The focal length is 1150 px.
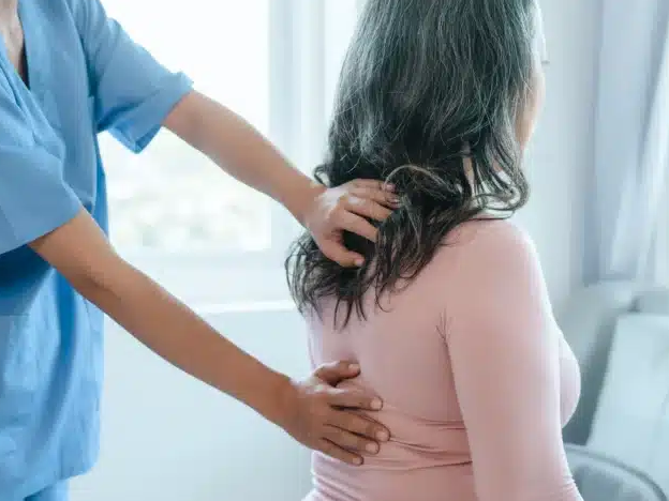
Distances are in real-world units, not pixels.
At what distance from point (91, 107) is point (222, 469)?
1.17 m

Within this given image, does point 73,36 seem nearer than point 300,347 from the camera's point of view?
Yes

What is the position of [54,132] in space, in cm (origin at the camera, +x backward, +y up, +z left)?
(-136, 14, 33)

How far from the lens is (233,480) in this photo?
8.18 feet

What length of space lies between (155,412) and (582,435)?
0.95m

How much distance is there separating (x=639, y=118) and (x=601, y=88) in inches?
5.9

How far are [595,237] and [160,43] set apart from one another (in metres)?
1.16

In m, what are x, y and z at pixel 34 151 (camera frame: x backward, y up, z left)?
(-1.19, 0.10, 0.31)

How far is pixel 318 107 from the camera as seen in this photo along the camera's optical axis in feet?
8.93

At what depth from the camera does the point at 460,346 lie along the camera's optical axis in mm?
1023

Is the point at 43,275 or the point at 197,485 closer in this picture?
the point at 43,275

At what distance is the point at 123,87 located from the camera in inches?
60.5

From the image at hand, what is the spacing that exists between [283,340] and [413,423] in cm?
143

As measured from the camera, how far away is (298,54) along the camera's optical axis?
2.77 metres

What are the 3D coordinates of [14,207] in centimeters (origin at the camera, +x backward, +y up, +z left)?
(-117, 4, 32)

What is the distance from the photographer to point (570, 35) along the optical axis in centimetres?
283

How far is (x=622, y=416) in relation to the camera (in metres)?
2.39

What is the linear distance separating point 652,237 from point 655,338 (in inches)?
15.3

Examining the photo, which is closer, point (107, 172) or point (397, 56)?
point (397, 56)

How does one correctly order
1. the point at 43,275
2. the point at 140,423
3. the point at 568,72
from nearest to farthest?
1. the point at 43,275
2. the point at 140,423
3. the point at 568,72

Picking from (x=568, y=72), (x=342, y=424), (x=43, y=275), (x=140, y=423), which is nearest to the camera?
(x=342, y=424)

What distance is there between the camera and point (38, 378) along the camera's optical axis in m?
1.33

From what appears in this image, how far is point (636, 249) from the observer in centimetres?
270
